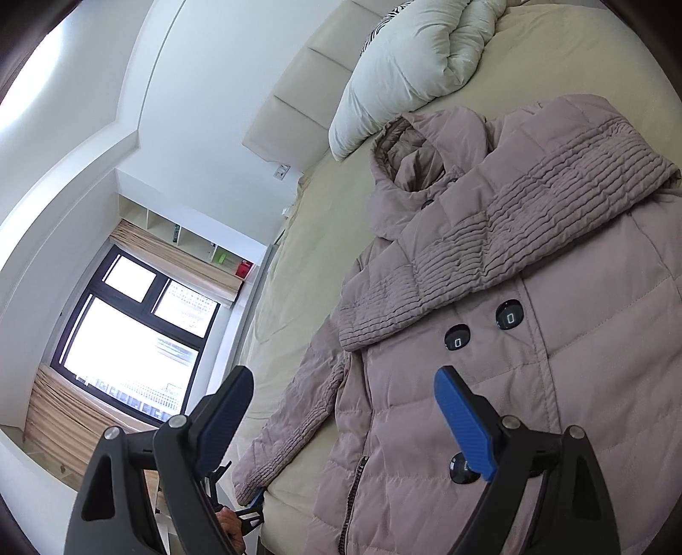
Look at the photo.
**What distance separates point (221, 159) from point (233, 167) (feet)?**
Approximately 0.4 feet

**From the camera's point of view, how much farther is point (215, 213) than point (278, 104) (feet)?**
Approximately 1.7 feet

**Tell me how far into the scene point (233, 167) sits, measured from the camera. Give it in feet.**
Approximately 5.7 feet

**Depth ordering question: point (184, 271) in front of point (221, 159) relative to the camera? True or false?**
False

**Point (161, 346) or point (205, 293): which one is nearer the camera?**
Point (161, 346)

